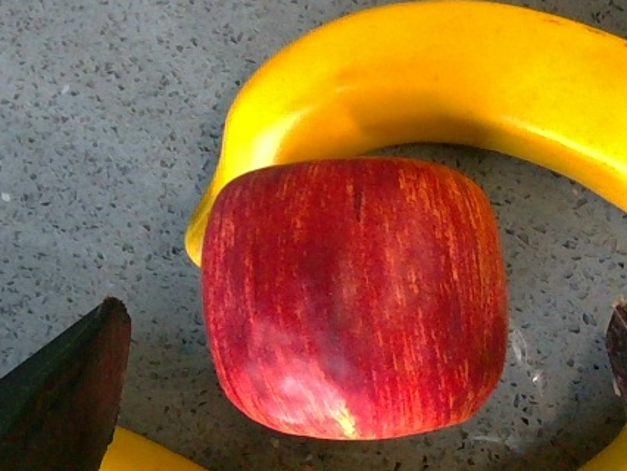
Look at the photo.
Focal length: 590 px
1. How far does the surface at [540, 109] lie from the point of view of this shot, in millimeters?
In camera coordinates, the surface at [540, 109] has a depth of 141 millimeters.
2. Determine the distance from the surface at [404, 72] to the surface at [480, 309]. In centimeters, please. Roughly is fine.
In the real scene, the surface at [404, 72] and the surface at [480, 309] are separated by 7 centimeters, point to point.
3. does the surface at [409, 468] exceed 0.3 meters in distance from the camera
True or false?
false
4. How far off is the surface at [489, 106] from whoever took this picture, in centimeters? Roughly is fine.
The distance between the lens and the surface at [489, 106] is 14 centimeters.
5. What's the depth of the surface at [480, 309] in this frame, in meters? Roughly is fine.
From the viewpoint of this photo, the surface at [480, 309] is 0.12 meters away.
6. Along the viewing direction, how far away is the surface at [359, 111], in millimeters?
Relative to the camera, the surface at [359, 111] sits at a depth of 154 millimeters.
